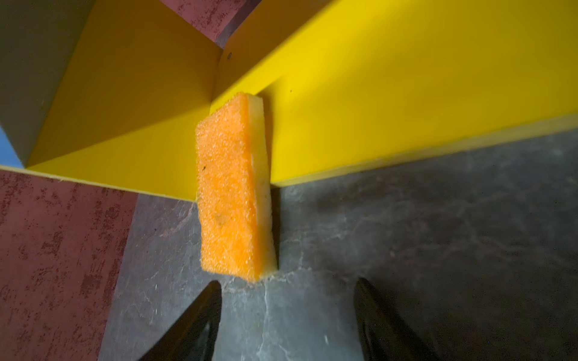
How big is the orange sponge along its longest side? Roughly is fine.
around 12 cm
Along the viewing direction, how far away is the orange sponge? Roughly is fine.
around 14 cm
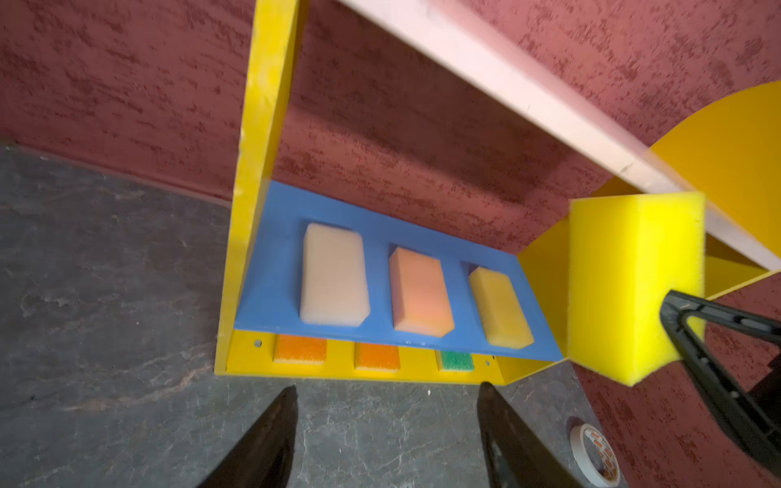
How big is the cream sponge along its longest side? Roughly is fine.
around 11 cm
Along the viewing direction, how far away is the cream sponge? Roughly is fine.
around 30 cm
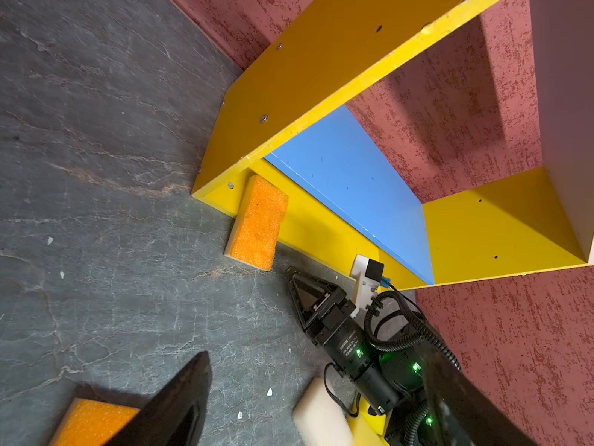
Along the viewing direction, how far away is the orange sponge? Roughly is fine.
around 37 cm
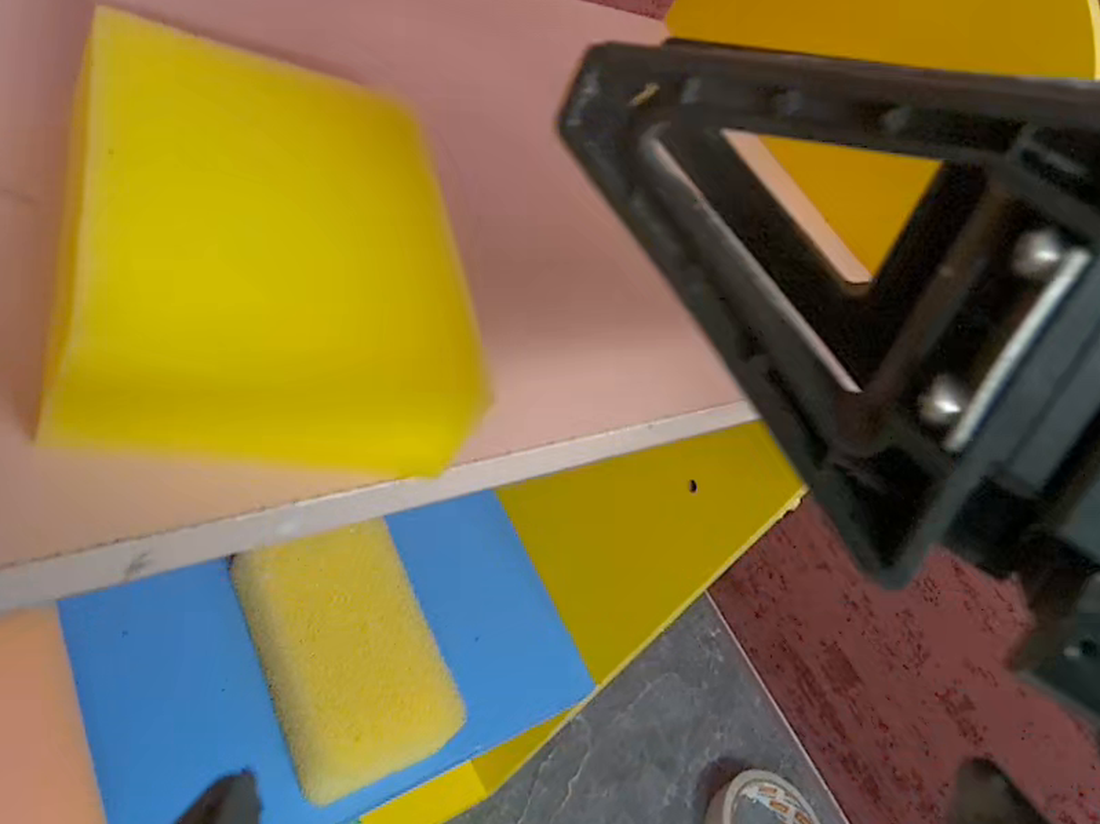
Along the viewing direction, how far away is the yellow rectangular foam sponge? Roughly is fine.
around 16 cm
